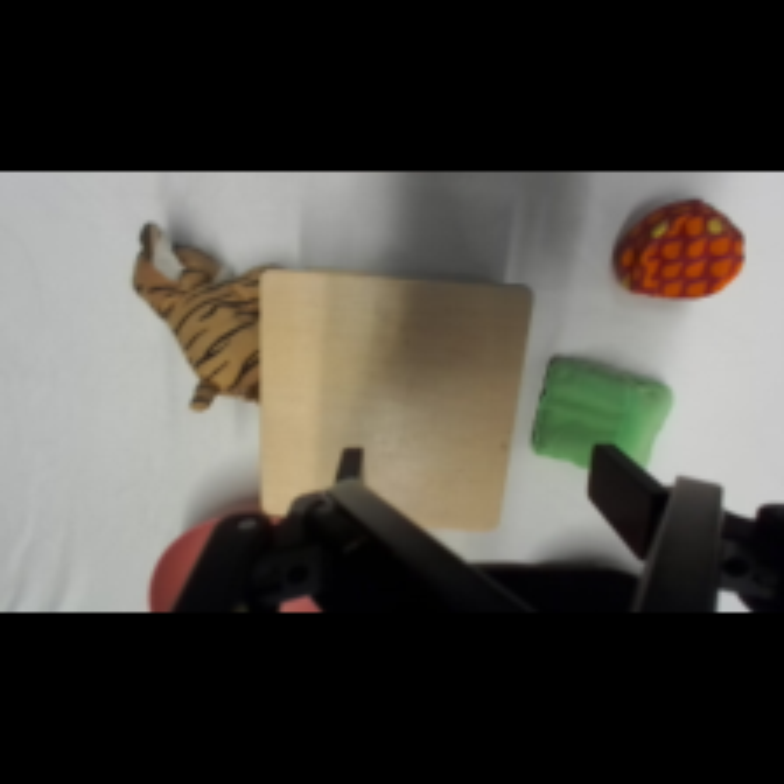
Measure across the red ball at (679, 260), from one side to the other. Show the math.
Real span ≈ 6.4 cm
Opposite edges: (679, 201), (679, 299)
Span in pixels = 299 − 201 = 98 px
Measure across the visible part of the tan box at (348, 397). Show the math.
Real span ≈ 15.0 cm
Opposite edges: (259, 390), (514, 410)
Span in pixels = √((514 − 259)² + (410 − 390)²) = 256 px
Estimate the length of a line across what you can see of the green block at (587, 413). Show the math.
Real span ≈ 8.9 cm
Opposite edges: (540, 399), (657, 435)
Span in pixels = √((657 − 540)² + (435 − 399)²) = 122 px
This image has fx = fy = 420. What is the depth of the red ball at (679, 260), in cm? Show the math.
Distance = focal length × real span ÷ span in pixels = 420 × 6.4 ÷ 98 = 27.4 cm
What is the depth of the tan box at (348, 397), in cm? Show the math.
Distance = focal length × real span ÷ span in pixels = 420 × 15.0 ÷ 256 = 24.6 cm
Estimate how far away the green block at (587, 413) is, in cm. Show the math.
Distance = focal length × real span ÷ span in pixels = 420 × 8.9 ÷ 122 = 30.6 cm
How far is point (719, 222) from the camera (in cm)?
27.2
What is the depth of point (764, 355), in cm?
34.0
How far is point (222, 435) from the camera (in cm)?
37.0
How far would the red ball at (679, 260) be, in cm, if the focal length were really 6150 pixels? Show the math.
Distance = focal length × real span ÷ span in pixels = 6150 × 6.4 ÷ 98 = 401.6 cm
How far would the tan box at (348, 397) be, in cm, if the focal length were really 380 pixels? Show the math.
Distance = focal length × real span ÷ span in pixels = 380 × 15.0 ÷ 256 = 22.3 cm
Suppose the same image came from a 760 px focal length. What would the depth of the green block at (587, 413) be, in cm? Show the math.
Distance = focal length × real span ÷ span in pixels = 760 × 8.9 ÷ 122 = 55.4 cm
